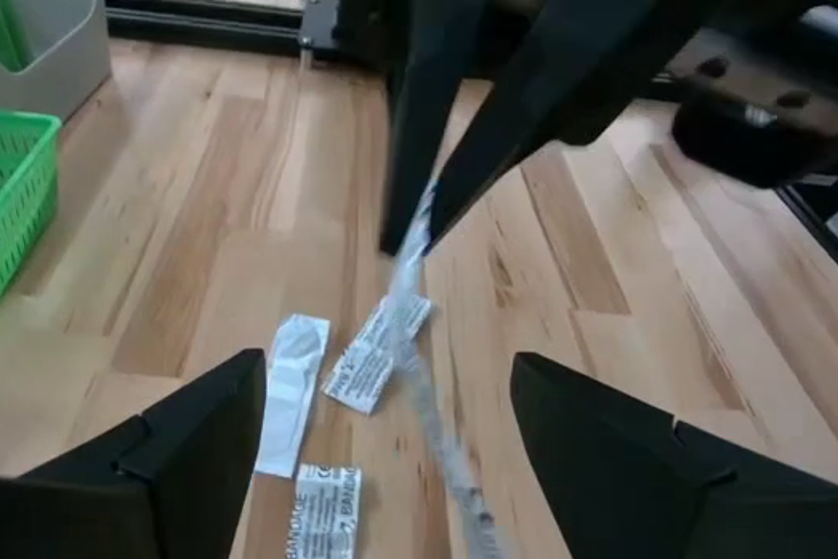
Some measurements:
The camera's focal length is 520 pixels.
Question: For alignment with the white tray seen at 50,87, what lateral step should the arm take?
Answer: left: 224 millimetres

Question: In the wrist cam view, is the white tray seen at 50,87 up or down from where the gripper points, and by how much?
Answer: up: 68 millimetres

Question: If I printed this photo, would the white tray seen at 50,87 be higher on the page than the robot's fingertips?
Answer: yes

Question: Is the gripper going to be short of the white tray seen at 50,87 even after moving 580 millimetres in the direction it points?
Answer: no

